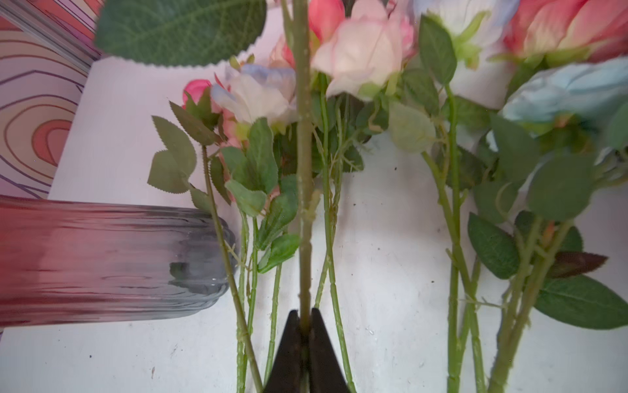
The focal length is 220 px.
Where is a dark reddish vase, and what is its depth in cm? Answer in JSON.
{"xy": [95, 262], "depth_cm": 13.2}
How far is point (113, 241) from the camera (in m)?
0.141
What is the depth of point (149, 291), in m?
0.163
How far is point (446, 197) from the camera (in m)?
0.190
